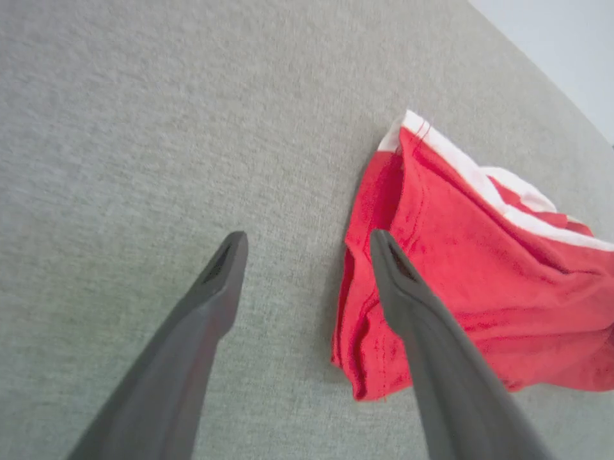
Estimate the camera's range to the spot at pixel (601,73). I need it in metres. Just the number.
0.992
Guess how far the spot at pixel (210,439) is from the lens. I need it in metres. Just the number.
0.125
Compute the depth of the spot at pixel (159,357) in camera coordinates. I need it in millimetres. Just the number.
63
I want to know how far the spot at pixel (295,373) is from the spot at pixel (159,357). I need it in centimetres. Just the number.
9.6
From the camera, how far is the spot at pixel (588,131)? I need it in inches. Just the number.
17.4
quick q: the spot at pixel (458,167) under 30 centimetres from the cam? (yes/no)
Yes
